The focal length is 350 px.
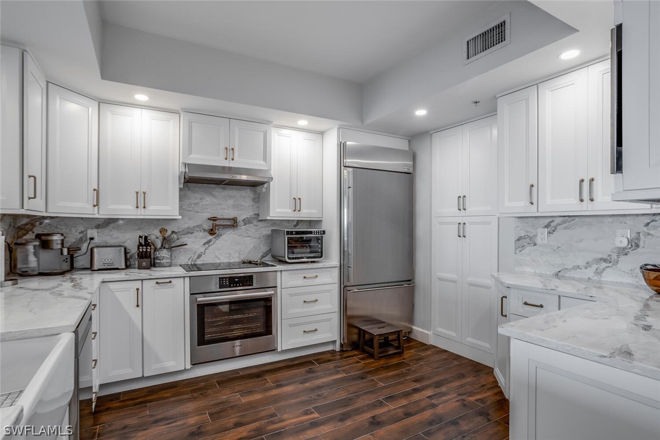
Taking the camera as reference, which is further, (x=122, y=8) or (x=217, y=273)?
(x=217, y=273)

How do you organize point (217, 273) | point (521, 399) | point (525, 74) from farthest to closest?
point (217, 273) → point (525, 74) → point (521, 399)

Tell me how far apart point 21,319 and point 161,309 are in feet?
4.85

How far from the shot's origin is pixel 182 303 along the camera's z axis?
298 cm

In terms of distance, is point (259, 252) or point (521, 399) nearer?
point (521, 399)

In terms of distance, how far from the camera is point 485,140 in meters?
3.43

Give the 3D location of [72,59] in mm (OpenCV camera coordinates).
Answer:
(-1659, -1029, 2277)

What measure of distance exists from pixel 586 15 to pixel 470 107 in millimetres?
1364

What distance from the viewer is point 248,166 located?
3.44 metres

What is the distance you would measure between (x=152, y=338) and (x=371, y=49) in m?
3.00

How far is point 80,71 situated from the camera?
2434mm

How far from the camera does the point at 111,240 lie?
3248mm

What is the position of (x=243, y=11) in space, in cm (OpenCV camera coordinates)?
(-60, -145, 247)

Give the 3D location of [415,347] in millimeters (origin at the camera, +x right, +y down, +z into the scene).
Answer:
(922, 1375, 3826)

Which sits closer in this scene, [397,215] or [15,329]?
[15,329]

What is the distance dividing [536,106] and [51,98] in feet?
11.6

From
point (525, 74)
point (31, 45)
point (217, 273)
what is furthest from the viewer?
point (217, 273)

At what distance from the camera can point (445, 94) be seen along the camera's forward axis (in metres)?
2.87

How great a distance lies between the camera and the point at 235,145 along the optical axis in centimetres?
340

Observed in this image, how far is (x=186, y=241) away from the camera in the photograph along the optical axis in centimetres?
357

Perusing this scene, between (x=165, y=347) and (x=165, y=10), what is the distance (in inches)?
100

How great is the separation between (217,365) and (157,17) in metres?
2.83

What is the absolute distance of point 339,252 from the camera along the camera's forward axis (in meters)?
3.74
